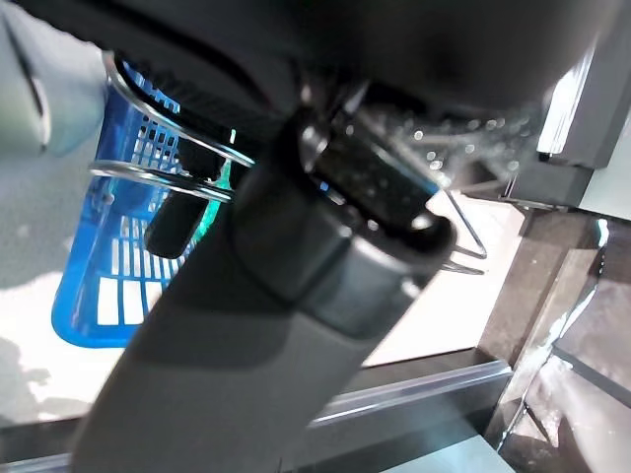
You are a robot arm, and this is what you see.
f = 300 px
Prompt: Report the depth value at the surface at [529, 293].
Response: 99.8 cm.

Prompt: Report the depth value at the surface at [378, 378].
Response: 89.7 cm.

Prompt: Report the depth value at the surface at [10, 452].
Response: 52.6 cm.

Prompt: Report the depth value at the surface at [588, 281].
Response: 99.7 cm.

